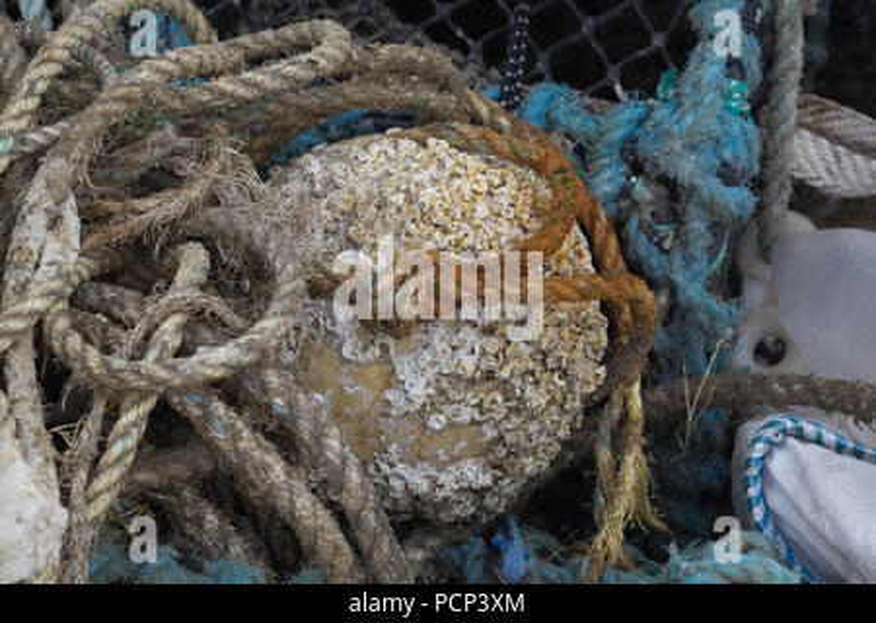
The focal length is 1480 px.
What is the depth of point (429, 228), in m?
1.002
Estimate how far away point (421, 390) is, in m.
0.993
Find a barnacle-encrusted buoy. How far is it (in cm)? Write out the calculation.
Pixel: (437, 370)
Edges: (374, 137), (499, 511)
Apparent size = sqrt((499 - 374)^2 + (511 - 137)^2) = 394 px
Real size: about 27.0 cm
Distance from the camera = focal length * real size / apparent size = 1480 * 27.0 / 394 = 101.4 cm
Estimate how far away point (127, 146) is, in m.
1.036
